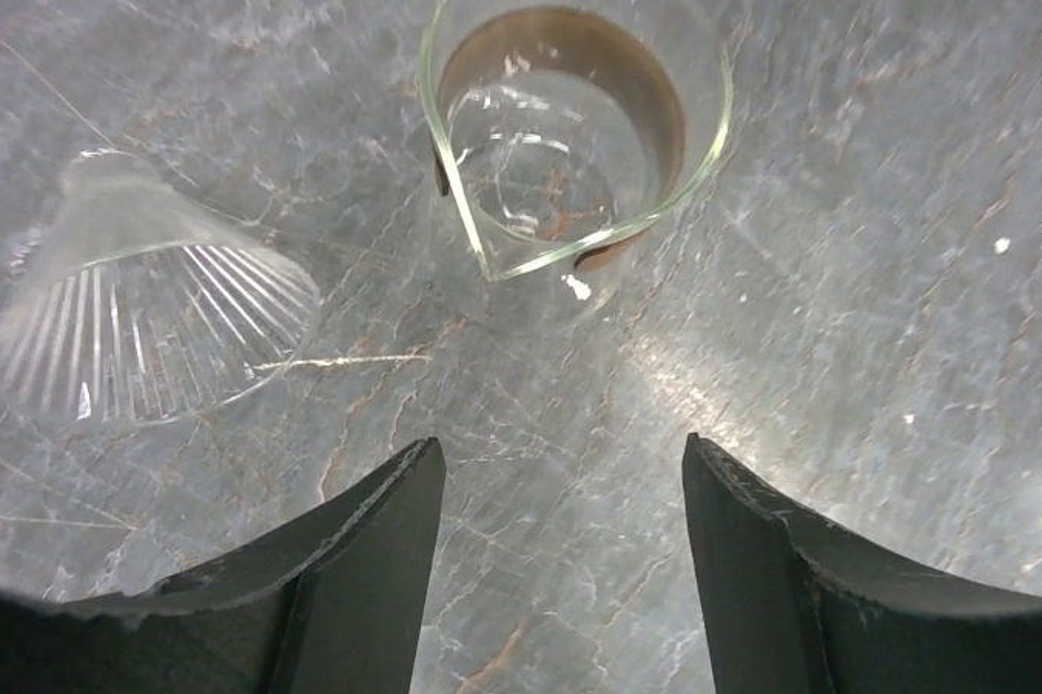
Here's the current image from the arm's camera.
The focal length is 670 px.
Query: 4 cm of clearance, enough for the cup located at (157, 316)? Reply YES or NO.
Result: NO.
Query: How far away from the viewer does the cup located at (157, 316) sit? Round it. Reply in plain English.
Result: 26 cm, roughly.
